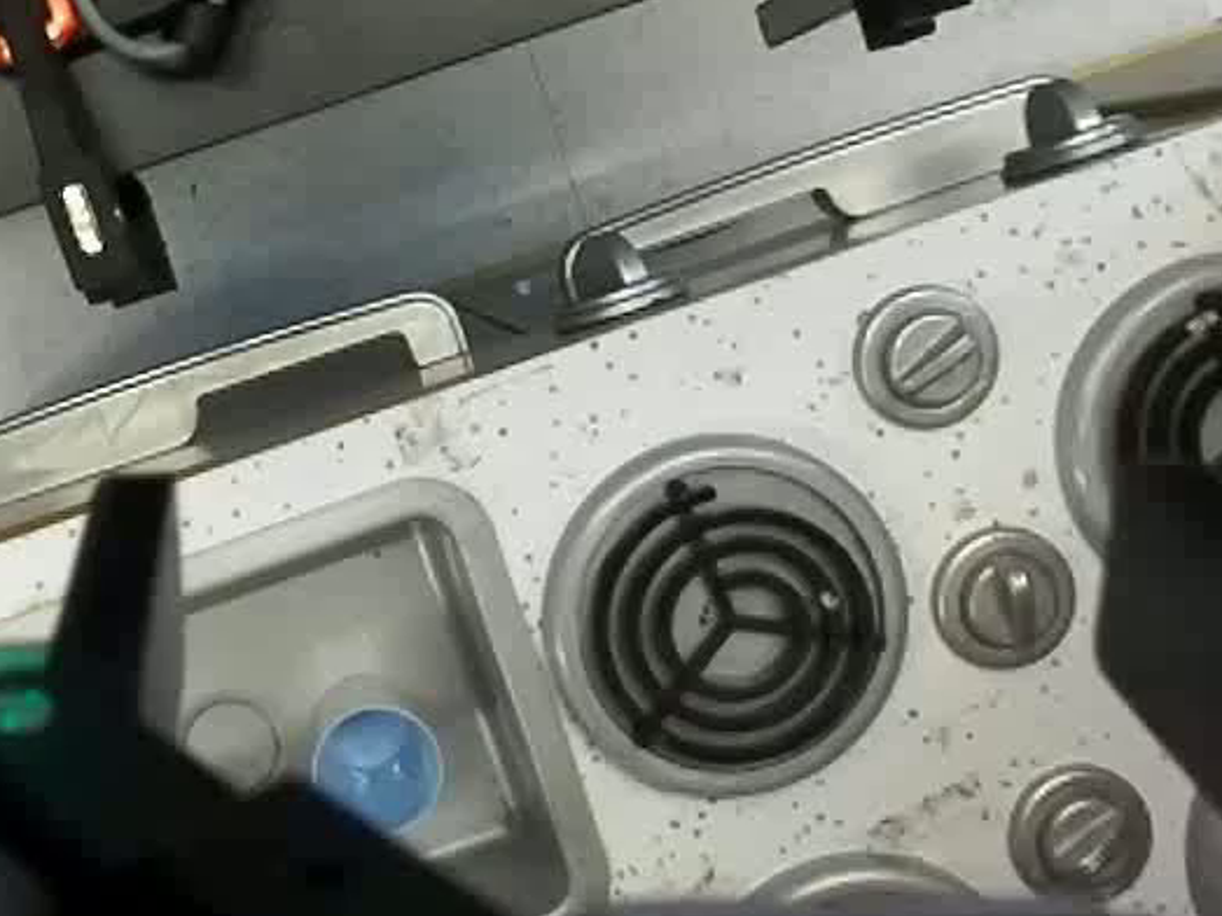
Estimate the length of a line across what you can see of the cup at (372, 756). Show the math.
Real span ≈ 5.3 cm
Opposite edges: (325, 729), (439, 794)
Span in the image = √((439 - 325)² + (794 - 729)²) = 131 px
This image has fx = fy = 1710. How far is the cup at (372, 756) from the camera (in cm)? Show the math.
Depth = focal length · real span / span in the image = 1710 · 5.3 / 131 = 69.2 cm
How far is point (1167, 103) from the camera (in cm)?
67.5
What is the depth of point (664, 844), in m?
0.628
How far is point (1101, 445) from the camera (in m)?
0.626
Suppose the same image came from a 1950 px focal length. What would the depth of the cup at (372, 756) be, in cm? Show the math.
Depth = focal length · real span / span in the image = 1950 · 5.3 / 131 = 78.9 cm
